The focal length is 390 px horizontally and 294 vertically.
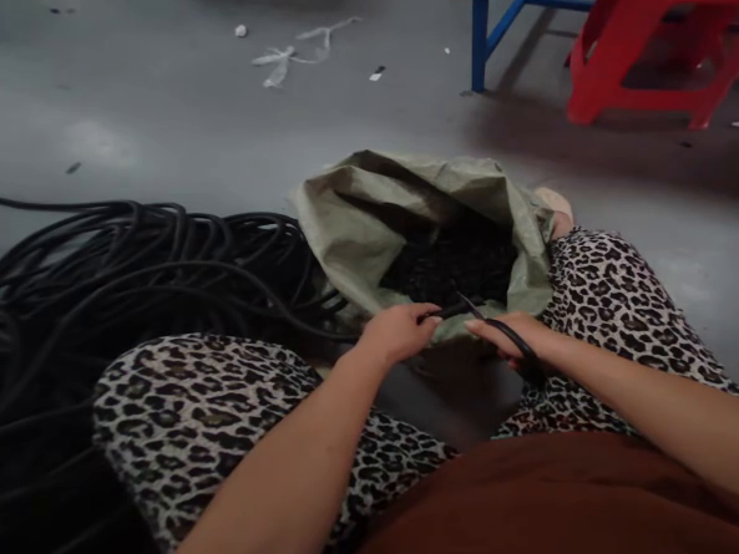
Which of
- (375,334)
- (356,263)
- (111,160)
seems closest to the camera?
(375,334)

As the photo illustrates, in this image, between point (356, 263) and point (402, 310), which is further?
point (356, 263)

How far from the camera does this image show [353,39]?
120.4 cm

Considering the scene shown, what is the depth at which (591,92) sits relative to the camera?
799 mm

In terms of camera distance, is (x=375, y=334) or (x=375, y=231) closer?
(x=375, y=334)

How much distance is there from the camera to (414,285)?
2.369ft

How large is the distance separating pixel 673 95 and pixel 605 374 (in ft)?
3.240

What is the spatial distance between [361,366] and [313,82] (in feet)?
3.946

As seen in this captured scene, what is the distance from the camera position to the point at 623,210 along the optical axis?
806 millimetres

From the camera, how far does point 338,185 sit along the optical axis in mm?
711

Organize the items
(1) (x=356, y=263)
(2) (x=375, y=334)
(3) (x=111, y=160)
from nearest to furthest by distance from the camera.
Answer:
(2) (x=375, y=334) → (1) (x=356, y=263) → (3) (x=111, y=160)

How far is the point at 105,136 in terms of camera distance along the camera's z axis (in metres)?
1.272

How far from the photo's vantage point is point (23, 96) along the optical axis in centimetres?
135.2

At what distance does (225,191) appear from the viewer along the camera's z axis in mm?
1156

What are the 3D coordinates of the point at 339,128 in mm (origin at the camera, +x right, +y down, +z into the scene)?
(-91, -575, 1126)

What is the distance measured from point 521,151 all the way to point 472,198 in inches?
18.52

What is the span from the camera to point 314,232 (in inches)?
24.45

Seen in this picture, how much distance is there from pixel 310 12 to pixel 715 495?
1.871 meters

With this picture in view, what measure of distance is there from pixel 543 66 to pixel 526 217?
2.933 ft

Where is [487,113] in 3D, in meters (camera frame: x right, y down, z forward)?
(0.324, -0.614, 0.998)

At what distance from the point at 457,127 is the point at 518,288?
720 mm

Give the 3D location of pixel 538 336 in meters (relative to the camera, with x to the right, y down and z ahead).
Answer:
(0.168, 0.081, 0.386)
